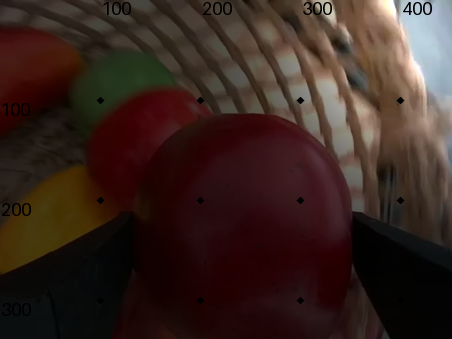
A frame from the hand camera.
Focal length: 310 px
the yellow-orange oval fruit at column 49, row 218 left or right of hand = left
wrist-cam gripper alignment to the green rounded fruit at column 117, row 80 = 77 millimeters left, 41 millimeters up
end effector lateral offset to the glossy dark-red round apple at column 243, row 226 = 3 millimeters left
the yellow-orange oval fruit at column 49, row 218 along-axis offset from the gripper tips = 55 millimeters
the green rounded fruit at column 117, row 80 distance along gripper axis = 117 millimeters
